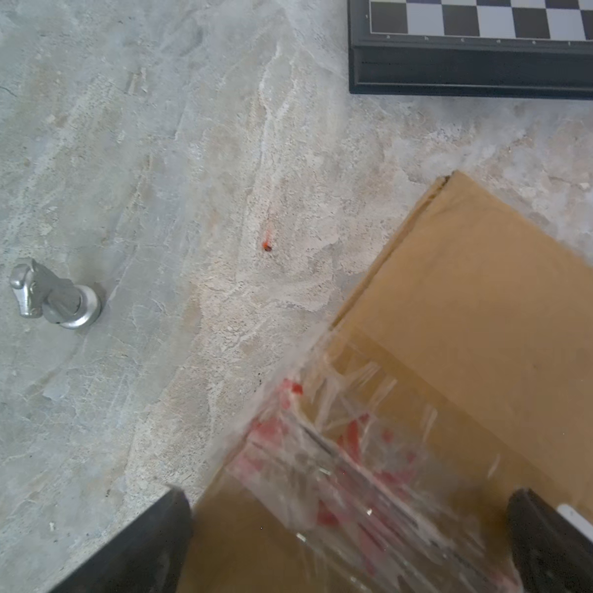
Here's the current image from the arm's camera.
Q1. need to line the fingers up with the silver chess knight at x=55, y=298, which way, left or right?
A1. Left

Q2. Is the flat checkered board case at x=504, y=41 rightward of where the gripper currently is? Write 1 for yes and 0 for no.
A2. 1

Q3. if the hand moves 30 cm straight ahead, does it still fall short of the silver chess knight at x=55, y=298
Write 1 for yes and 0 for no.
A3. 0

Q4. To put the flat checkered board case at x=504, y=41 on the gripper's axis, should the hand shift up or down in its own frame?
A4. Up

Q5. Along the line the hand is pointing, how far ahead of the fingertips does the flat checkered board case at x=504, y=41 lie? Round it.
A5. About 0.24 m

